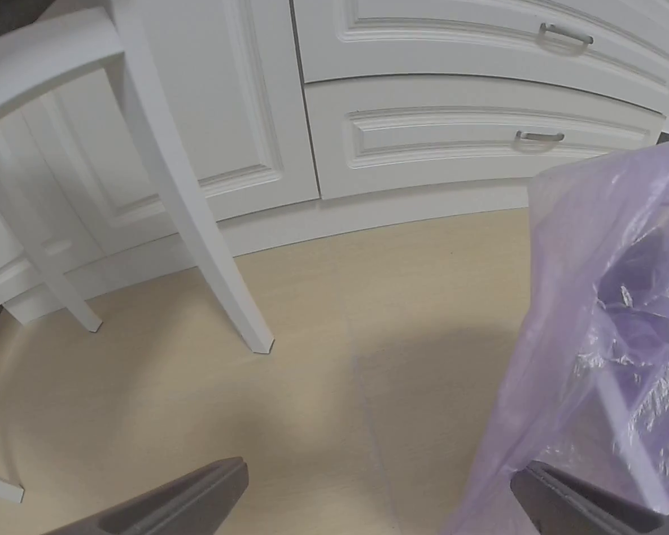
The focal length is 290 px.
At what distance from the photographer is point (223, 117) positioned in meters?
0.38

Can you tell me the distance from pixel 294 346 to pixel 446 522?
278mm

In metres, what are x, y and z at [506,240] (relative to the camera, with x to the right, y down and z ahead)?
(0.315, -0.059, 0.488)

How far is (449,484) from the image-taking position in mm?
227

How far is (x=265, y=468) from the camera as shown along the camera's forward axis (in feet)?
0.88

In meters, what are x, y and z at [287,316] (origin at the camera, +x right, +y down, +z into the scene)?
(-0.070, 0.071, 0.426)

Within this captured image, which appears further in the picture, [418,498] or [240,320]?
[240,320]

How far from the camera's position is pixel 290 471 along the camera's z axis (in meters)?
0.26

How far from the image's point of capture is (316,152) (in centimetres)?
43.5

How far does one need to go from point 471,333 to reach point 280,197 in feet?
1.17

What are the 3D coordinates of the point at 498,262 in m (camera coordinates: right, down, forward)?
(0.275, -0.015, 0.450)

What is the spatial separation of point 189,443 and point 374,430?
0.740ft

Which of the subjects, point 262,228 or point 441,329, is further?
point 262,228

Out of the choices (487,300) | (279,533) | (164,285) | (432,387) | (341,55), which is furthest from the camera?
(164,285)

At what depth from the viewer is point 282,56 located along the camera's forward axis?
340 mm

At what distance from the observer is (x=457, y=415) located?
28.0 cm

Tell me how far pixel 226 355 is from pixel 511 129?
57.9 cm

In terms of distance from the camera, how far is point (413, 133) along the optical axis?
1.416 ft

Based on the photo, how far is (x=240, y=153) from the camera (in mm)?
418

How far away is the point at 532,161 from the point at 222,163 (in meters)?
0.54

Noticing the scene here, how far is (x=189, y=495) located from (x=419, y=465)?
268 millimetres

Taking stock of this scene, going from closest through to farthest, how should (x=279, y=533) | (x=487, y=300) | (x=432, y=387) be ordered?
(x=279, y=533) < (x=432, y=387) < (x=487, y=300)

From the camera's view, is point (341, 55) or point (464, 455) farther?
point (341, 55)
